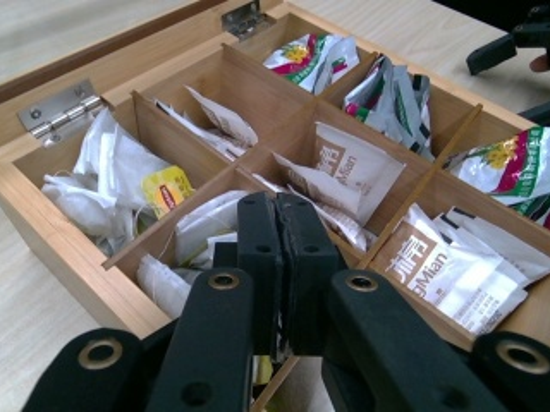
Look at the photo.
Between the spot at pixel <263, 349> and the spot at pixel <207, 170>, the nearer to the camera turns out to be the spot at pixel <263, 349>.
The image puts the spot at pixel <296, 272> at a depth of 8.2 centimetres.
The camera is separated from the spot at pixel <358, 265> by 14.9 centimetres.
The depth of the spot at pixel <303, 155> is 21.3 centimetres.
